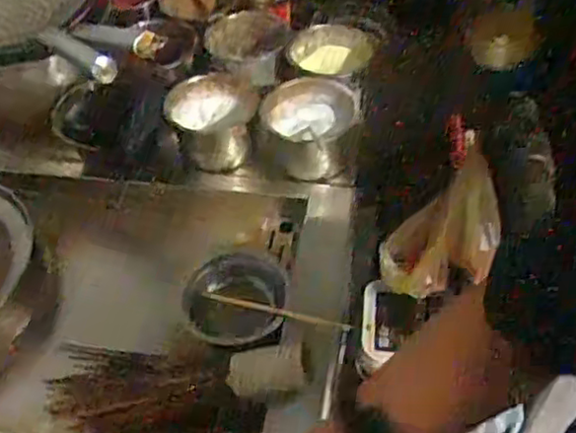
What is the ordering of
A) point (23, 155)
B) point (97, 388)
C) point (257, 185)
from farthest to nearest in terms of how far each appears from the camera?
point (23, 155) > point (257, 185) > point (97, 388)

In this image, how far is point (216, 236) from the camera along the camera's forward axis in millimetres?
996

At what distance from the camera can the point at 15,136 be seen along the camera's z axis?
106.0cm

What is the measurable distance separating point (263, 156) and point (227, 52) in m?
0.261

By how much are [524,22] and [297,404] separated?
1.653ft

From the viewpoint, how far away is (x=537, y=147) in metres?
0.772

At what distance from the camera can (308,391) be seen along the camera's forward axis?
766 millimetres

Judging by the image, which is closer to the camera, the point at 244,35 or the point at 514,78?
the point at 514,78

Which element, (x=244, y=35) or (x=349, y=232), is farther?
(x=244, y=35)

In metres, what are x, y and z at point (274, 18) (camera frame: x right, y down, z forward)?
(-0.022, -0.322, 1.107)

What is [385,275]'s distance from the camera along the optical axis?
1.013m

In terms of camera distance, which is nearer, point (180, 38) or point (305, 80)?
point (305, 80)

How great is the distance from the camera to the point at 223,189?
97.6 cm

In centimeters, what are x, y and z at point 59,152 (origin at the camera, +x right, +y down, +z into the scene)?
(-36.2, -10.2, 107.5)

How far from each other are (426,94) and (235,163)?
27.5 cm

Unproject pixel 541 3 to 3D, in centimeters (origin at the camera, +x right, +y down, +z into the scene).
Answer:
(28.2, -23.7, 76.2)

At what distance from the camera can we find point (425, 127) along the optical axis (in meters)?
0.912

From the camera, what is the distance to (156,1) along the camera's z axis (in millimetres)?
1133

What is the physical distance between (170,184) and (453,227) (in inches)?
15.80

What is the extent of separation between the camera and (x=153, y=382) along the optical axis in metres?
0.760

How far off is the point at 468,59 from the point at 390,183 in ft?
0.683

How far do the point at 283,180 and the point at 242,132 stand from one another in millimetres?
88

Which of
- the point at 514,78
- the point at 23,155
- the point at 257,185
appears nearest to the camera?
the point at 514,78
